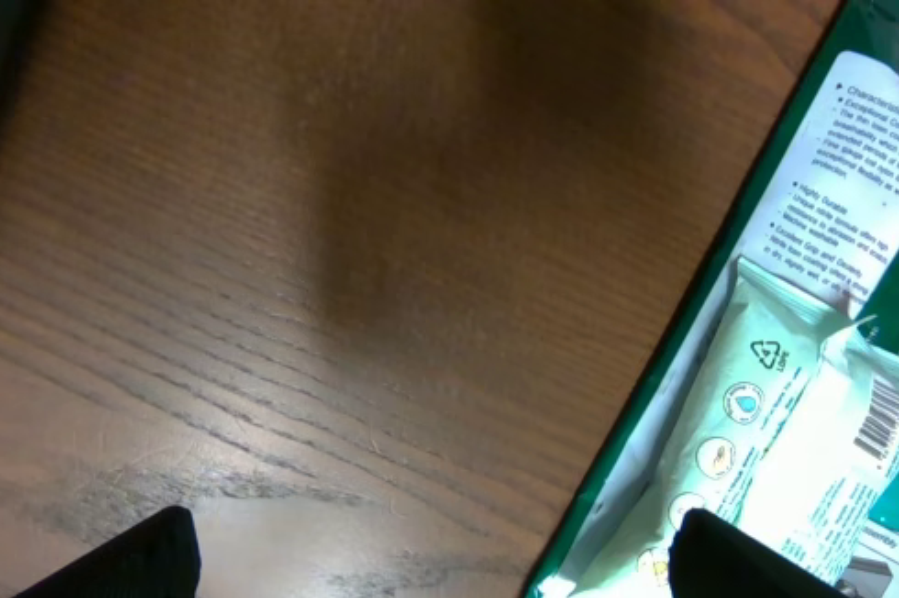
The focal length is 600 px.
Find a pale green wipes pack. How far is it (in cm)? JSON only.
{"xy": [811, 409], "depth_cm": 18.4}
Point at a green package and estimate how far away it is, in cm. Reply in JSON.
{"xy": [872, 211], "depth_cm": 19.5}
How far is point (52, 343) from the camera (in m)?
0.187
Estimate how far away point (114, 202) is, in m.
0.184
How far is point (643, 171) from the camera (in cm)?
20.1
